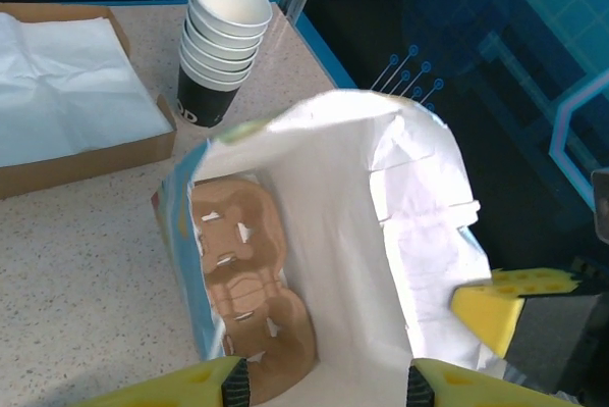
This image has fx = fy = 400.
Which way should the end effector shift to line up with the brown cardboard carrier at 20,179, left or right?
left
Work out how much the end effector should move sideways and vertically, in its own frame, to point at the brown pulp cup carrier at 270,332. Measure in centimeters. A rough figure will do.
6 centimeters left, 20 centimeters down
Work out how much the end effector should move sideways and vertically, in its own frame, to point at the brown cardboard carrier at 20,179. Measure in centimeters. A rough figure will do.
31 centimeters left, 6 centimeters down
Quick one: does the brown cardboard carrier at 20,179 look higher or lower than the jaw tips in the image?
higher
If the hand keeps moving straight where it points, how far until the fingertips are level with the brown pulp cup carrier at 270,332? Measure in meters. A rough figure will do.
0.24 meters
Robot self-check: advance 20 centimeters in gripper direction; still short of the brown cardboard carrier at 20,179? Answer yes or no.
yes
